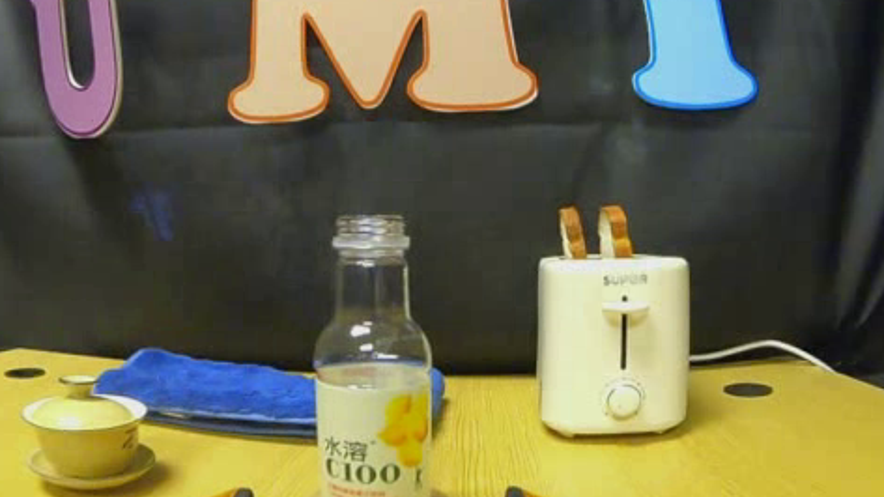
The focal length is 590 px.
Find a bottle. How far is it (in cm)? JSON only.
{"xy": [374, 395], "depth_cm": 31.5}
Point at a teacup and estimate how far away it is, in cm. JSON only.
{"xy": [86, 432], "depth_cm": 36.8}
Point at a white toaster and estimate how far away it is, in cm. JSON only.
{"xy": [613, 344], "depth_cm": 48.2}
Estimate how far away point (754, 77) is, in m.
0.671
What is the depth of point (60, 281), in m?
0.746
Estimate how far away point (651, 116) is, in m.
0.696
